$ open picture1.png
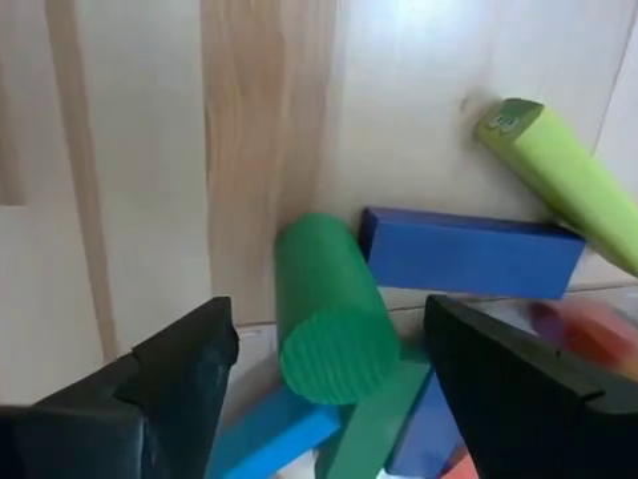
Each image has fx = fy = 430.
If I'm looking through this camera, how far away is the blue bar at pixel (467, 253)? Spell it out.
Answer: One hundred forty-six millimetres
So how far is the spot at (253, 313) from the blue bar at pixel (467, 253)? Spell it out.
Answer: Eighty millimetres
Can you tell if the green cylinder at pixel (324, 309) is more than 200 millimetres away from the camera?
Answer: Nope
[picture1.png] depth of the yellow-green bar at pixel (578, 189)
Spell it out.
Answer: One hundred thirty-two millimetres
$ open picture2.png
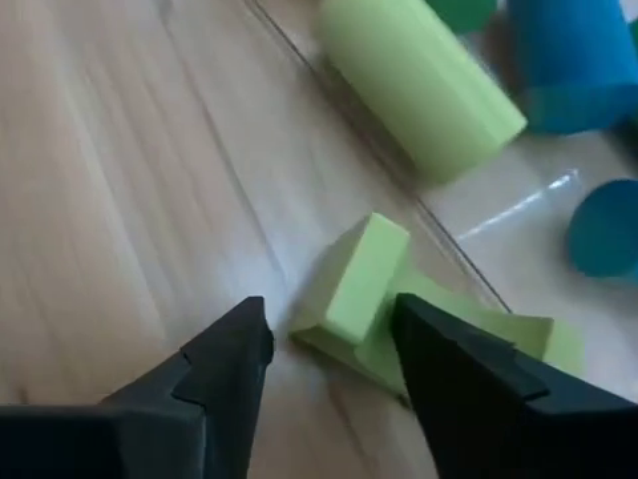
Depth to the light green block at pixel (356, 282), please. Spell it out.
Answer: Ninety-seven millimetres
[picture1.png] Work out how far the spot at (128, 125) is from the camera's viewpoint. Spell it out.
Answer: One hundred thirty-one millimetres
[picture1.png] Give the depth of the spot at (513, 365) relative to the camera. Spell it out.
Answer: Eighty millimetres
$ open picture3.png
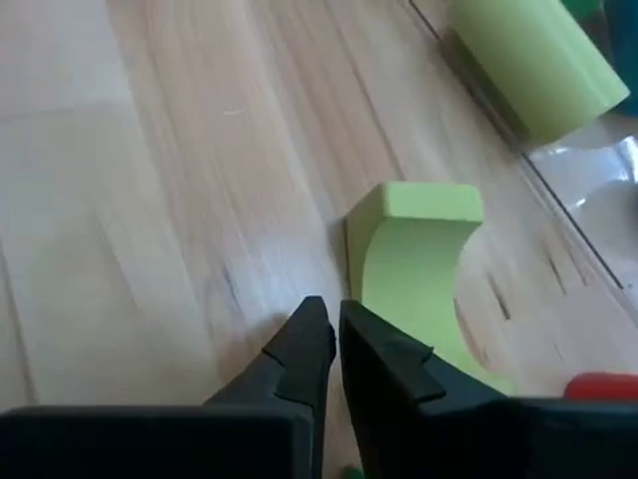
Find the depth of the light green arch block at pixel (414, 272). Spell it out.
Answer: One hundred twenty-seven millimetres
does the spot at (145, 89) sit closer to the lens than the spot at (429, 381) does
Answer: Nope
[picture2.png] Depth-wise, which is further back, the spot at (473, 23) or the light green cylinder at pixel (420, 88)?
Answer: The spot at (473, 23)
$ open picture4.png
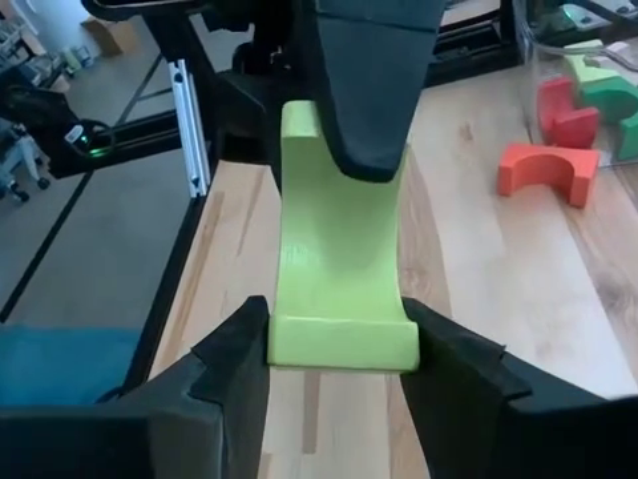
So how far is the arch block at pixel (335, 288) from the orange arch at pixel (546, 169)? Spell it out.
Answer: Two hundred ninety-six millimetres
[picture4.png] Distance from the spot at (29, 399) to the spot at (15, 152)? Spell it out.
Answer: Two thousand five hundred fifty-two millimetres
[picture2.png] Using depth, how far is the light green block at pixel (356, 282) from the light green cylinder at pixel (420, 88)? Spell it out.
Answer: Fifty-six millimetres
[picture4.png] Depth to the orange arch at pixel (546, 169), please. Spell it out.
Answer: Three hundred thirty-three millimetres
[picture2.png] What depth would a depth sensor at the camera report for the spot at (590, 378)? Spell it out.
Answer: One hundred thirty-seven millimetres
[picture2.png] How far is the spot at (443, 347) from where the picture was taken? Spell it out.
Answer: Eighty-four millimetres
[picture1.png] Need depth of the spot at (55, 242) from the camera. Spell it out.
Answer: One hundred forty-three millimetres
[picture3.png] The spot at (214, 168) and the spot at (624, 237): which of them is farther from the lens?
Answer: The spot at (624, 237)
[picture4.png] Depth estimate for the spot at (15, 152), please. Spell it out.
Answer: Two thousand five hundred twenty millimetres
